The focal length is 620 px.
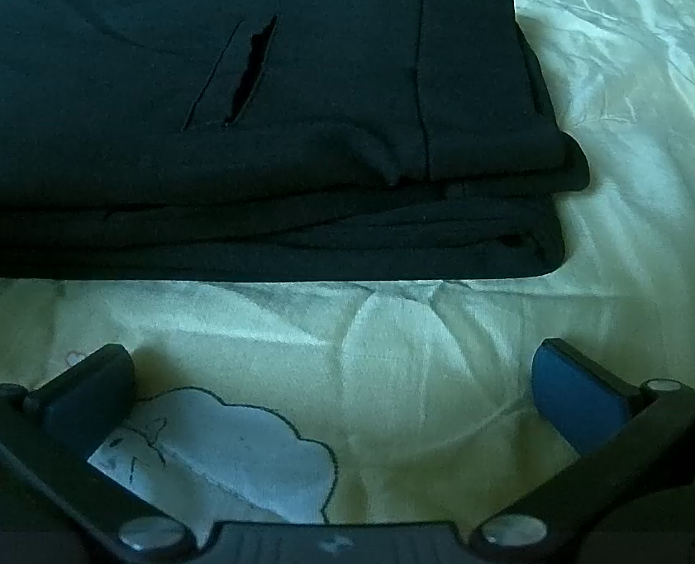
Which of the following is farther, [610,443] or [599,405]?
[599,405]

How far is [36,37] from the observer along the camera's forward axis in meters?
0.232

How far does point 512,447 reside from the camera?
130mm

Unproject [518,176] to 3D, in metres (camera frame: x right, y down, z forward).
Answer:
(0.052, -0.031, 0.181)

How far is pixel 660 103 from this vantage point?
0.789 ft

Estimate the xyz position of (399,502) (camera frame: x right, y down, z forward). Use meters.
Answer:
(0.011, 0.045, 0.121)

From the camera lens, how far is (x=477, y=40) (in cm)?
22.1

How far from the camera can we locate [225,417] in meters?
0.138

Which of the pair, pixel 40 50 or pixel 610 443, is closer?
pixel 610 443

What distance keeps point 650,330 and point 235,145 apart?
0.418ft

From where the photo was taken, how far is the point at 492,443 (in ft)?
0.432

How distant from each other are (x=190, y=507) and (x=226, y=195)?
82 mm

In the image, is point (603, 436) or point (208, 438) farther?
point (208, 438)

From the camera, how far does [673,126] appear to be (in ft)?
0.745

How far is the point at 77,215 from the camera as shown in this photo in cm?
16.3

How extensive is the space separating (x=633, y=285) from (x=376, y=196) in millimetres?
79

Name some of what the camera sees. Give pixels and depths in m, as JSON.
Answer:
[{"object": "folded pants", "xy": [178, 125], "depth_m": 0.191}]

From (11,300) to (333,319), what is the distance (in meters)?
0.094
